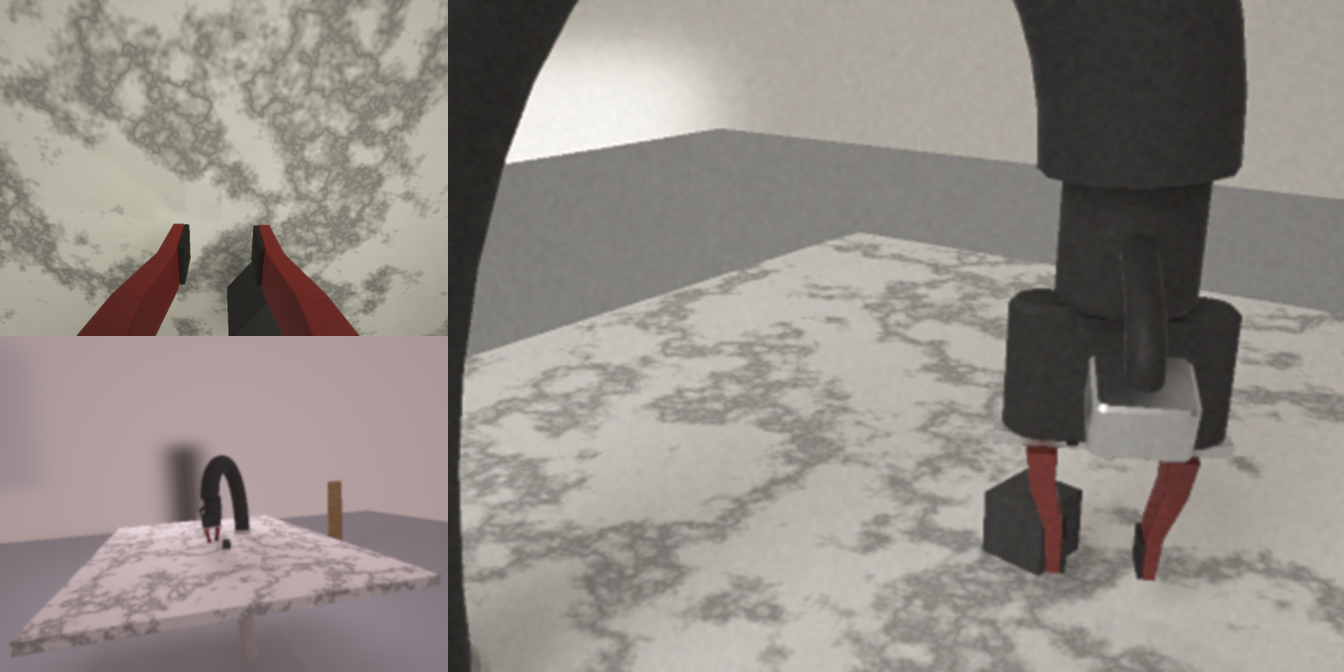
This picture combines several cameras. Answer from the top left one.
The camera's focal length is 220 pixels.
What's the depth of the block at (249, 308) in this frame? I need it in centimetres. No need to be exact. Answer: Approximately 12 cm.
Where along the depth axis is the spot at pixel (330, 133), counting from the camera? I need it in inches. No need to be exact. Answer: Looks like 5 in.
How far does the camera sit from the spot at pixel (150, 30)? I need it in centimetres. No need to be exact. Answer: That's 10 cm.
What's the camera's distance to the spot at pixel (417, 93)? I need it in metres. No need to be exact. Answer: Roughly 0.11 m from the viewpoint.
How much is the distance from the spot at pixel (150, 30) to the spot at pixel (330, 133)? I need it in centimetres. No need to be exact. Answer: They're about 10 cm apart.
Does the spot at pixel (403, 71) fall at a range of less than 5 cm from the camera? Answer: No.
